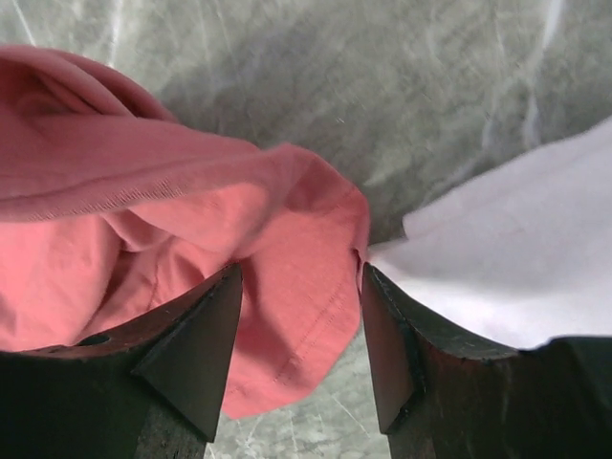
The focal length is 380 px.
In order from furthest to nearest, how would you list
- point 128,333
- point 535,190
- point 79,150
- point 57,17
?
1. point 57,17
2. point 535,190
3. point 79,150
4. point 128,333

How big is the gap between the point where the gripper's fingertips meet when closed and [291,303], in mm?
51

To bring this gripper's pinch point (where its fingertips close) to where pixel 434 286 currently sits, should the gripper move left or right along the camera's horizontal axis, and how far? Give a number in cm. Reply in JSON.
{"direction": "right", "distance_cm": 5.5}

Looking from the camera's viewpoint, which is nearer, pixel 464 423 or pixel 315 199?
pixel 464 423

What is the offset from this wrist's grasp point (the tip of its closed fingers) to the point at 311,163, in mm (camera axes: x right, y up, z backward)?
(4, 45, -7)

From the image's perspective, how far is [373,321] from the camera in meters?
0.120

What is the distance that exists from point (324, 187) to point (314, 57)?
0.192 ft

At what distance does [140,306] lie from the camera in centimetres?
21.4

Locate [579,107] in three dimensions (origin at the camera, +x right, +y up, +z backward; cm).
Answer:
(10.0, 4.5, -14.0)

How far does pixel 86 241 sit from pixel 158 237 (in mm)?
33

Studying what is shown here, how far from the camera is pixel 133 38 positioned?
194 millimetres

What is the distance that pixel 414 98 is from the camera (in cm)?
15.8

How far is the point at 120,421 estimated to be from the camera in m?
0.062

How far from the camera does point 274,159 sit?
0.138m

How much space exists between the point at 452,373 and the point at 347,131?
136mm

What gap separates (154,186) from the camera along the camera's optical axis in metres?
0.106

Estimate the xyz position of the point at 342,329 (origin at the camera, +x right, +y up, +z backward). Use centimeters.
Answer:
(1.5, -5.3, -19.5)

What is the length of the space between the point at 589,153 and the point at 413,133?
0.064 meters

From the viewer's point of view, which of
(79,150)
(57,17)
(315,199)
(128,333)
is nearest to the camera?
(128,333)

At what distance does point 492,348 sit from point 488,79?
118 millimetres

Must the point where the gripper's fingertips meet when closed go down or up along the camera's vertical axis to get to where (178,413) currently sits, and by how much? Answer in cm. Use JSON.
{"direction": "down", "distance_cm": 2.3}

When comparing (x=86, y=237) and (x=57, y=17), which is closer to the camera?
(x=86, y=237)

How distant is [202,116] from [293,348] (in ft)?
0.435

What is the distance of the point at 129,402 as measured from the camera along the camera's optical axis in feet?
0.202

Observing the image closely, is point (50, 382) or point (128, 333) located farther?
point (128, 333)

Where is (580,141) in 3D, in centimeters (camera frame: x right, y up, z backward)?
(9.2, 3.0, -12.8)

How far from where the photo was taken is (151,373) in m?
0.069
